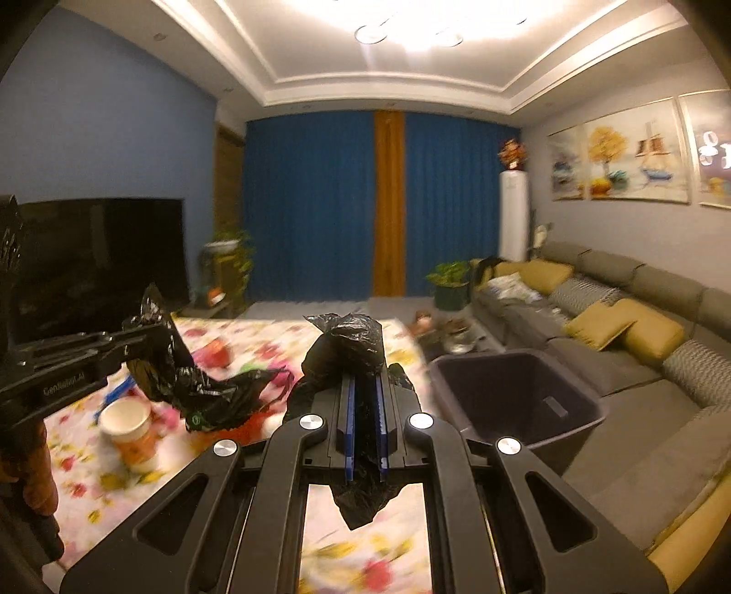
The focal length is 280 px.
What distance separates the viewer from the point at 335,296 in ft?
11.30

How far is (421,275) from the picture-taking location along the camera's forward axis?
11.060 feet

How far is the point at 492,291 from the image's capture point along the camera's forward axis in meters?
2.34

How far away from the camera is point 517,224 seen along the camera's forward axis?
290.2 cm

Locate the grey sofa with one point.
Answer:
(671, 288)

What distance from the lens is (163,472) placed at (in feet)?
0.76

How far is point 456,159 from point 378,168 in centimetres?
98.2

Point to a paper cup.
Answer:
[129,429]

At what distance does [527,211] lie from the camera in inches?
113.20

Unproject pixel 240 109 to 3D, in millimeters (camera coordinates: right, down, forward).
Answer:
(-1422, -2185, 2487)

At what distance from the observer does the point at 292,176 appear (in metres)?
3.10

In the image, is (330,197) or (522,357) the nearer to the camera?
(522,357)

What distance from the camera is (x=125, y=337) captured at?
13.0cm

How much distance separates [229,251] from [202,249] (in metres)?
0.33

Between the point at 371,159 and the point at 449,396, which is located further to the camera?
the point at 371,159

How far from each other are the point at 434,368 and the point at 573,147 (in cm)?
301.6

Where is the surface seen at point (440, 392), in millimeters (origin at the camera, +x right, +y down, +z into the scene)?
(102, 124, 356)

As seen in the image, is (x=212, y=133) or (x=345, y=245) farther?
(x=345, y=245)

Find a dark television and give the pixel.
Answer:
(100,261)

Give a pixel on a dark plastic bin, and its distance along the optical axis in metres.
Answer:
[521,401], 0.451 metres

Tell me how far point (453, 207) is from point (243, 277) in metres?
2.47
